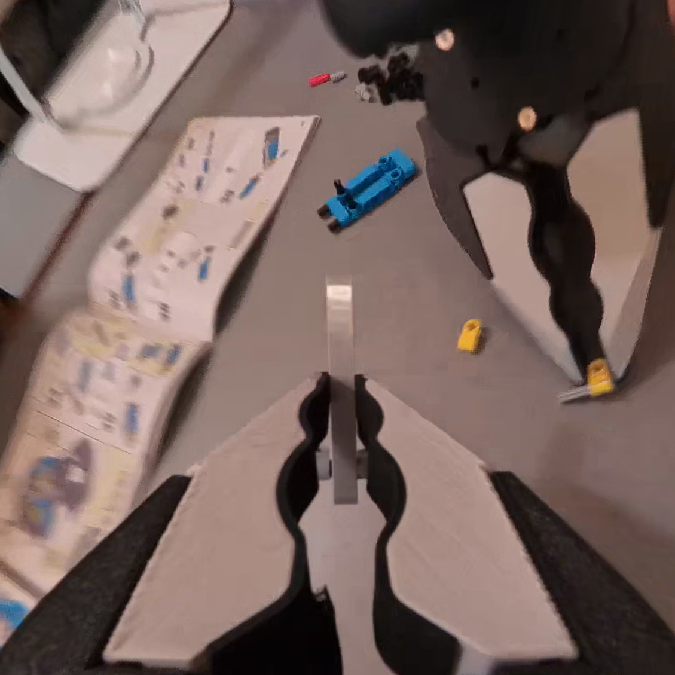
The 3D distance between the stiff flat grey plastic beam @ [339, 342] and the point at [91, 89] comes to 0.501 metres.
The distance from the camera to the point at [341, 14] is 0.138 metres.
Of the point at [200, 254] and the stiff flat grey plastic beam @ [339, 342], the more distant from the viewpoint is the point at [200, 254].
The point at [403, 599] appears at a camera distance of 0.064 metres.
